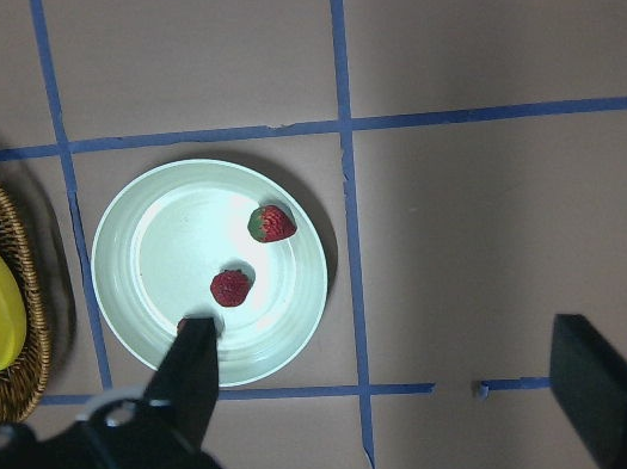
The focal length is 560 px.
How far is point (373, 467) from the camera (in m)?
0.517
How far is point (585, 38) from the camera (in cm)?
41.8
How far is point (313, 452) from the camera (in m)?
0.518
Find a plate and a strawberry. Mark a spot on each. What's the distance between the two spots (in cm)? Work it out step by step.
Plate: at (172, 229), depth ≈ 47.2 cm
Strawberry: at (270, 226), depth ≈ 44.0 cm
Gap across the image ≈ 8.7 cm
Depth gap = 47.2 − 44.0 = 3.2 cm
Distance = √(gap across the image² + depth gap²) = √(8.7² + 3.2²) = 9.3 cm
